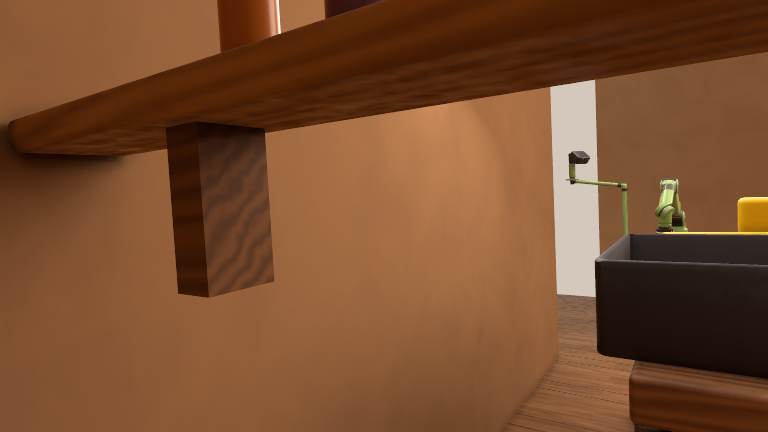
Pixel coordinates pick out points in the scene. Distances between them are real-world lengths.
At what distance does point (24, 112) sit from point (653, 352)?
4.653 ft

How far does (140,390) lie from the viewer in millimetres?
882

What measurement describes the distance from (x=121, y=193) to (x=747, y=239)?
73.56 inches

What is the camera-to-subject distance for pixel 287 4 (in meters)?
1.21

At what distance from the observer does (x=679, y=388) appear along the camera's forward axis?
1.07 metres

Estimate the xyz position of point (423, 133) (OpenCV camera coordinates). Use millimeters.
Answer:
(152, -318, 1809)

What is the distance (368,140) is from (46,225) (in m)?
0.93

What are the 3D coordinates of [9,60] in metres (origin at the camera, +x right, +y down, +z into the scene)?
(-0.575, -0.239, 0.720)

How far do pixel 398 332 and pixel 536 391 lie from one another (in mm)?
1705

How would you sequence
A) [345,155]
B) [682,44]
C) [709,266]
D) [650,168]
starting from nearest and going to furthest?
[682,44] < [709,266] < [345,155] < [650,168]

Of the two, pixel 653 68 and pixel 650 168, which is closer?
pixel 653 68

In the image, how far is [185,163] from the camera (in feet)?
1.78

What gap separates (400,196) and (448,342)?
703mm

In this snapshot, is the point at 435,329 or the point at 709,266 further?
the point at 435,329

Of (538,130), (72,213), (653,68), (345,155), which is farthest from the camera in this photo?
(538,130)

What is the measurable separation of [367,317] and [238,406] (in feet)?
1.69

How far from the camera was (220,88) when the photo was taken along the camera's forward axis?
1.434ft

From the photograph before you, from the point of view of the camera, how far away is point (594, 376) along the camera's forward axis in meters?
3.10

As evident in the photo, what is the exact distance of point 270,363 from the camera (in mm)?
1150

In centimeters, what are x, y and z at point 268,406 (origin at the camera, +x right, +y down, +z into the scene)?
(-28.1, 46.4, 114.2)

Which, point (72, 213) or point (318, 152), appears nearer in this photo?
point (72, 213)

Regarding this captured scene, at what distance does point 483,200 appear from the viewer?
230.6 cm

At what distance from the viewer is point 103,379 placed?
0.83 metres
